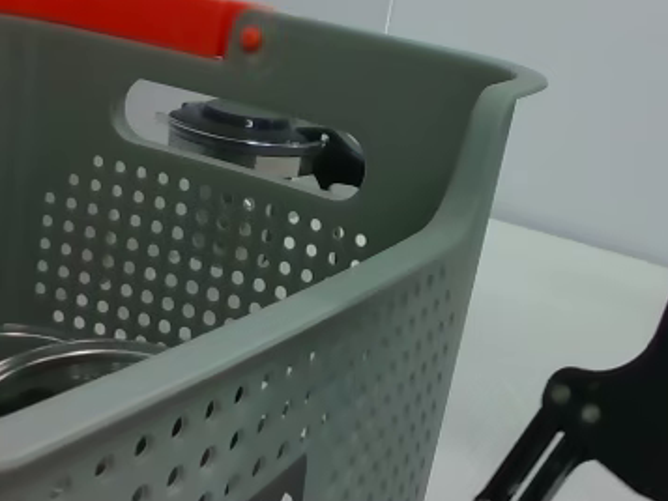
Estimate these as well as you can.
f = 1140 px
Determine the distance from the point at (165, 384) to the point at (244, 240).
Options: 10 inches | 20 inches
10 inches
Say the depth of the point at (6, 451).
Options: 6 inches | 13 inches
6 inches
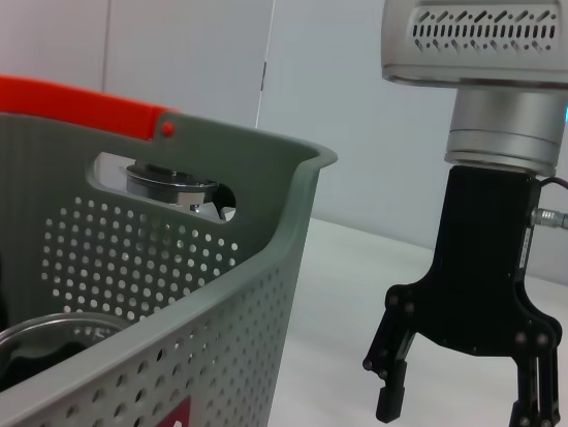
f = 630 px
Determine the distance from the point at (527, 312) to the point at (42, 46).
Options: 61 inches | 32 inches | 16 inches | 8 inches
16 inches
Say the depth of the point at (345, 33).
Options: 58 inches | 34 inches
34 inches
